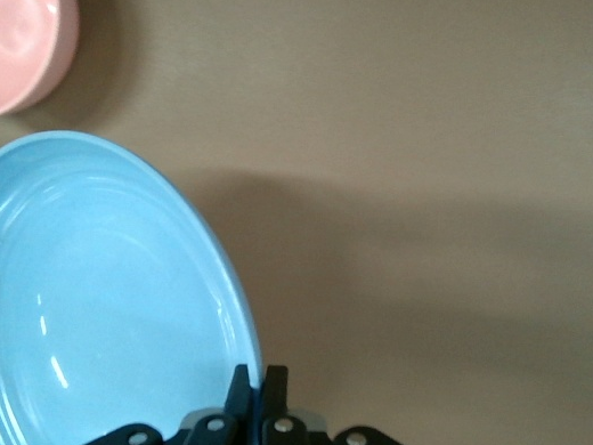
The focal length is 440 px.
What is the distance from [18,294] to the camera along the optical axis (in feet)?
0.692

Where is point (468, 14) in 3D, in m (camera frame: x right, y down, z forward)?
(0.107, -0.130, 0.277)

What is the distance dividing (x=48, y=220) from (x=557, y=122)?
29.8 cm

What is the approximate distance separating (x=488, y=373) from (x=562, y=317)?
6.4cm

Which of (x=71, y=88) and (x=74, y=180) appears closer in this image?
(x=74, y=180)

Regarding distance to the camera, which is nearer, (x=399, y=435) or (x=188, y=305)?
(x=188, y=305)

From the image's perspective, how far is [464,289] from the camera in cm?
30.8

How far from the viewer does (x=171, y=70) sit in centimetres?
30.3

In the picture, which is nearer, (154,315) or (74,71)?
(154,315)

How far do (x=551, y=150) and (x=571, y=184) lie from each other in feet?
0.088

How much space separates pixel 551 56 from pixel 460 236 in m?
0.125

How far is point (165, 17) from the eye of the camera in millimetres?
297

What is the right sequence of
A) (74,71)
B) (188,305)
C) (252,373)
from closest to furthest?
(252,373), (188,305), (74,71)

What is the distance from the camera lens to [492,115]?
0.938ft

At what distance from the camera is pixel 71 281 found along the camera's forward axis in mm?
200

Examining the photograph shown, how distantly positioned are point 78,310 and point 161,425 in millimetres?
65

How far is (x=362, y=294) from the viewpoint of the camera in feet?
1.036

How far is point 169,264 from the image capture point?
17.5 cm

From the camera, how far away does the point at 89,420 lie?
0.666ft

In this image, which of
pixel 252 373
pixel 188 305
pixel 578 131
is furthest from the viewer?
pixel 578 131

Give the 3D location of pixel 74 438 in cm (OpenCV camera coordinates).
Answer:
(-10.6, 10.3, 20.6)

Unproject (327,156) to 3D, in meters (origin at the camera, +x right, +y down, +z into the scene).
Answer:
(0.021, -0.044, 0.302)

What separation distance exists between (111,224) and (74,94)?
6.96 inches
